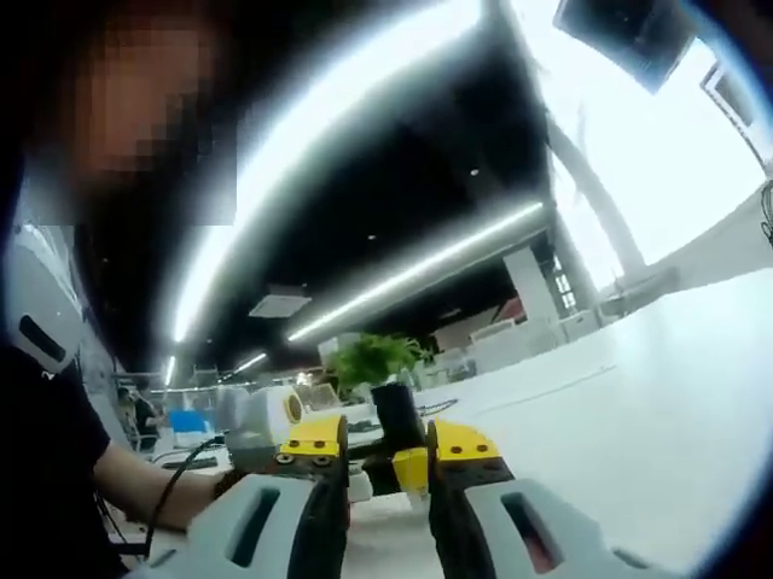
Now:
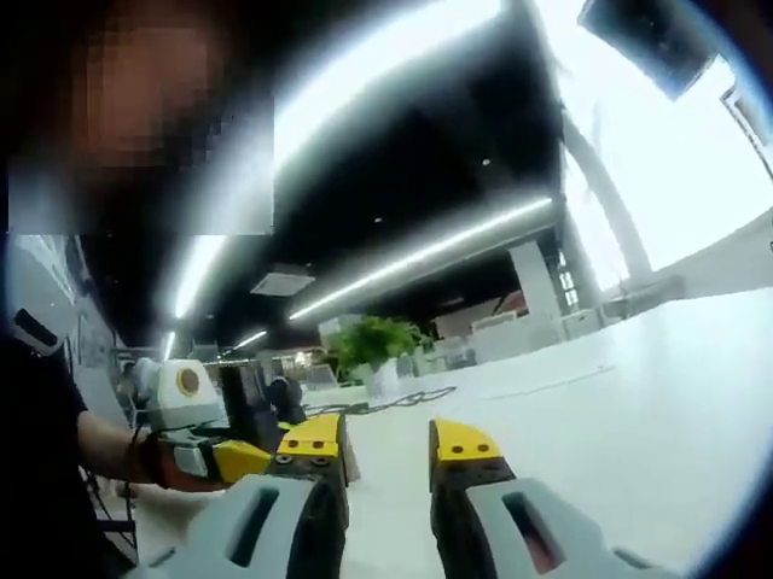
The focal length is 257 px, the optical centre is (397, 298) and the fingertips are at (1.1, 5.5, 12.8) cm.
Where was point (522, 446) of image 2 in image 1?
[523, 452]
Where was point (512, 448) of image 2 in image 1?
[512, 452]
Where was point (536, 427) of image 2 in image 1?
[538, 432]
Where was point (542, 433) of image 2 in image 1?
[544, 438]
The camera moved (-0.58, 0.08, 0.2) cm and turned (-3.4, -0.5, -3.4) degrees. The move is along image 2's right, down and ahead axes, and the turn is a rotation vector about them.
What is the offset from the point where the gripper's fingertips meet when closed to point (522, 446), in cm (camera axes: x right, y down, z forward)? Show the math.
Same point in image 1: (523, 452)
Lens distortion: too large to triangulate
Estimated depth ≈ 22.4 cm
Right of the camera ≈ 13.8 cm
Down from the camera ≈ 16.5 cm
Offset = (right, down, depth) - fingertips = (13.8, 16.5, 22.4) - (1.1, 5.5, 12.8) = (12.7, 11.0, 9.6) cm
Between the fingers? no
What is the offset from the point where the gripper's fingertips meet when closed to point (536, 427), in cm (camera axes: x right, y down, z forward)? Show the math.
Same point in image 1: (538, 432)
Lens distortion: too large to triangulate
Estimated depth ≈ 25.8 cm
Right of the camera ≈ 17.5 cm
Down from the camera ≈ 16.3 cm
Offset = (right, down, depth) - fingertips = (17.5, 16.3, 25.8) - (1.1, 5.5, 12.8) = (16.4, 10.8, 13.0) cm
Between the fingers? no
